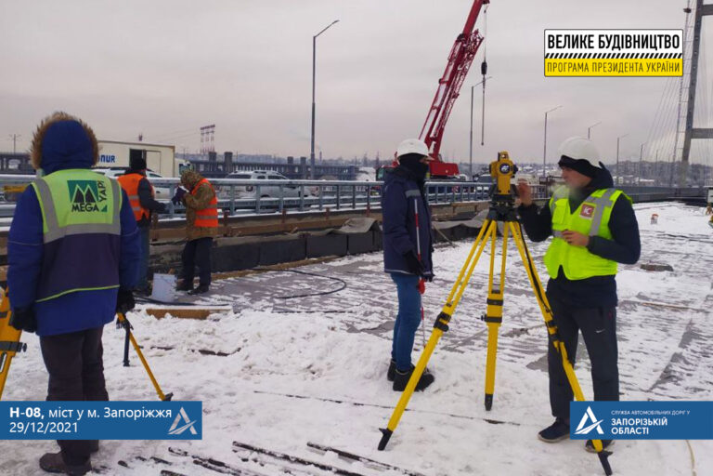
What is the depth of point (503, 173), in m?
4.027
